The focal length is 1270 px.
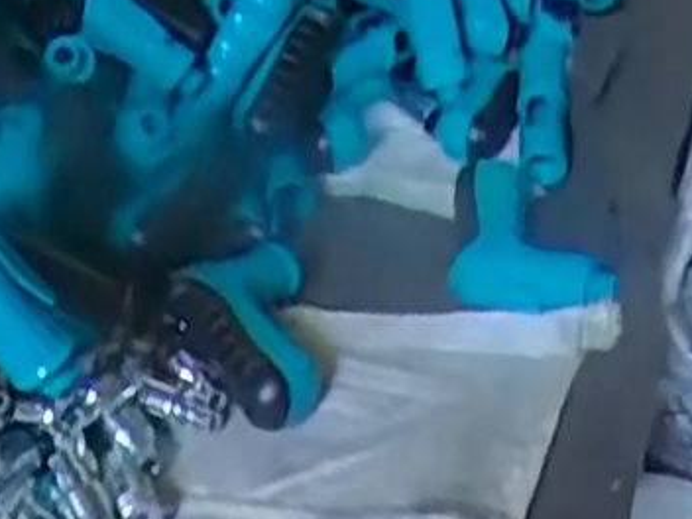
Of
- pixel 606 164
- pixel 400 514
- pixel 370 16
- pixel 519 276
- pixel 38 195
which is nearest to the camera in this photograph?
pixel 400 514

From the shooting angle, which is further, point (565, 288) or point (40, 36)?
point (40, 36)

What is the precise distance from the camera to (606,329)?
0.64 metres

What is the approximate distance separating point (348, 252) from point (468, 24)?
228mm

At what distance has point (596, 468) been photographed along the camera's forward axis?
1.968 feet

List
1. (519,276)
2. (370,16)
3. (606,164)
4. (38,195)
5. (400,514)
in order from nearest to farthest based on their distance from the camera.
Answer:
(400,514) → (38,195) → (519,276) → (606,164) → (370,16)

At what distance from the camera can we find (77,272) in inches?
24.71

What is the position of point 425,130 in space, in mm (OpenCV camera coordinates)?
(54, -87, 868)

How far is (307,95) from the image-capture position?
821mm

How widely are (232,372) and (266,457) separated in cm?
5.6

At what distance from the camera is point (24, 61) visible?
0.79 meters

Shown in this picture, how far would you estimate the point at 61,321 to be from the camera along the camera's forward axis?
56.5cm

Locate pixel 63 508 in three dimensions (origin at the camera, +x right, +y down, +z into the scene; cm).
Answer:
(-12.5, 11.0, 55.6)

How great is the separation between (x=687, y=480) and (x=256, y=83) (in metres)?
0.43

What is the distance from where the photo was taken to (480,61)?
901mm

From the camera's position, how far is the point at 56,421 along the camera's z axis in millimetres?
598

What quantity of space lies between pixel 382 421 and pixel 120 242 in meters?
0.17

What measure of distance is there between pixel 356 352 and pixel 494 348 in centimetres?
7.1

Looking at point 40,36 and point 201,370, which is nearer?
point 201,370

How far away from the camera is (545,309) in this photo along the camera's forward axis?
666 millimetres

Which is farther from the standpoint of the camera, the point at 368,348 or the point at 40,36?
the point at 40,36

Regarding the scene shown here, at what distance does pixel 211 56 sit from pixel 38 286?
0.33 m

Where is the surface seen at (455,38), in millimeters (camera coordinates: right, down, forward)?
(76, -154, 891)
